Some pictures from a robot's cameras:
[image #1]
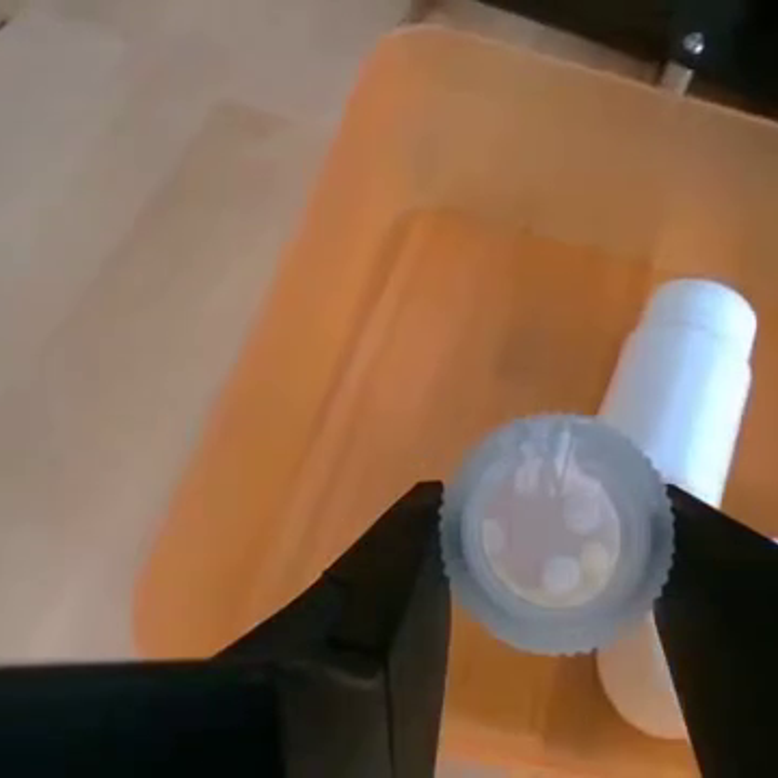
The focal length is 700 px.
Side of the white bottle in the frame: right.
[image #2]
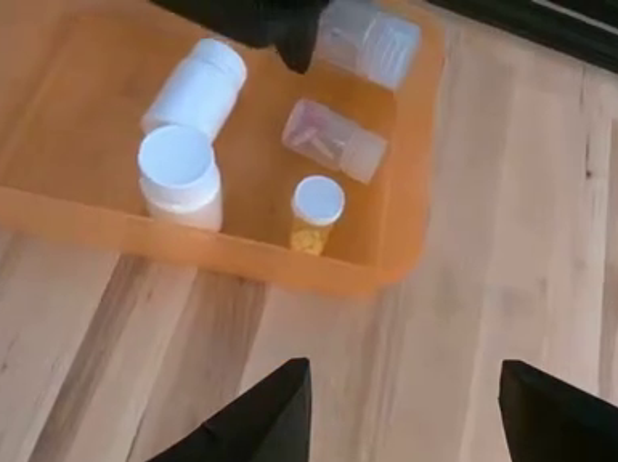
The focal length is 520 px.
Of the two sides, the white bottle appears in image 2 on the left.
